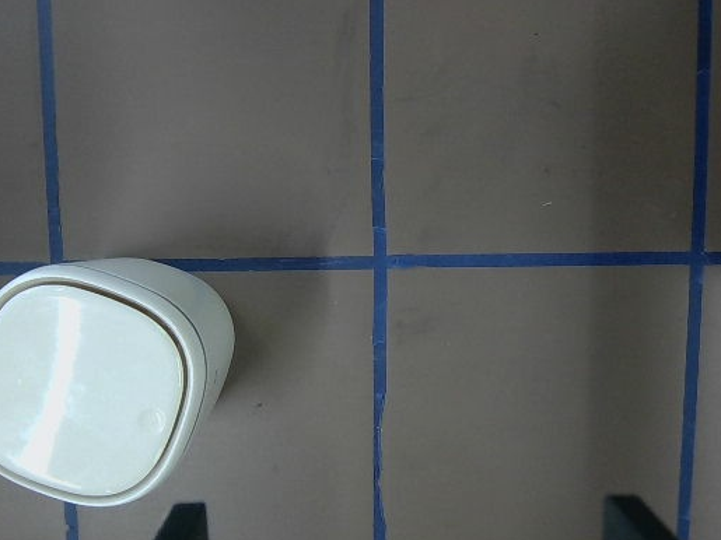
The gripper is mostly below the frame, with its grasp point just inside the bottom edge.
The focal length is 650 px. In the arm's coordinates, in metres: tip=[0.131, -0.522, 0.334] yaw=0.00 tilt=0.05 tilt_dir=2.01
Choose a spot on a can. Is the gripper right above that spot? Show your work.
Can: at (84, 396)
Going straight down, the gripper lands at: (380, 334)
Error right in the image: about -0.167 m
Error up in the image: about -0.014 m
Image right, in the arm's axes = (cos(yaw), sin(yaw)) = (cos(0.00), sin(0.00)) = (1.000, 0.000)
Image up, in the arm's axes = (-sin(yaw), cos(yaw)) = (0.000, 1.000)
Move = error right * image right + error up * image up = -0.167 * (1.000, 0.000) + (-0.014) * (0.000, 1.000) = (-0.167, -0.014) m
New position = tip + move = (0.131, -0.522) + (-0.167, -0.014) = (-0.036, -0.536) m
Distance to move = sqrt((-0.167)^2 + (-0.014)^2) = 0.168 m
Lined up (within 0.02 m)? 0.168 >= 0.02, so no
